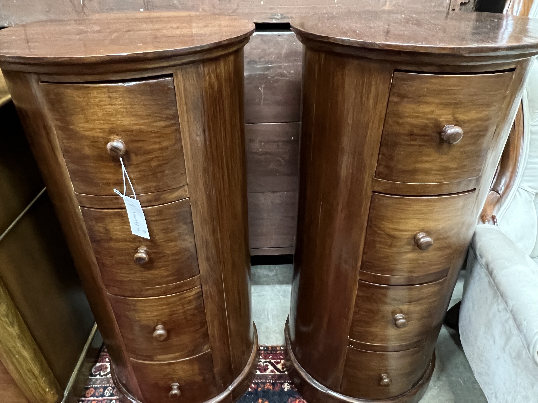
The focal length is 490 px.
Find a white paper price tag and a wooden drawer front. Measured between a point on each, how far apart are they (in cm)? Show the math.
White paper price tag: pixel (133, 208), depth ≈ 68.7 cm
Wooden drawer front: pixel (124, 123), depth ≈ 63.2 cm
Difference in the image plane ≈ 11.0 cm
Depth difference = 68.7 − 63.2 = 5.5 cm
Straight-line distance = √(difference in the image plane² + depth difference²) = √(11.0² + 5.5²) = 12.3 cm
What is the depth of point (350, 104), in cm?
66.7
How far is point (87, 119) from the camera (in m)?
0.627
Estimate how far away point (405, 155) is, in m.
0.663
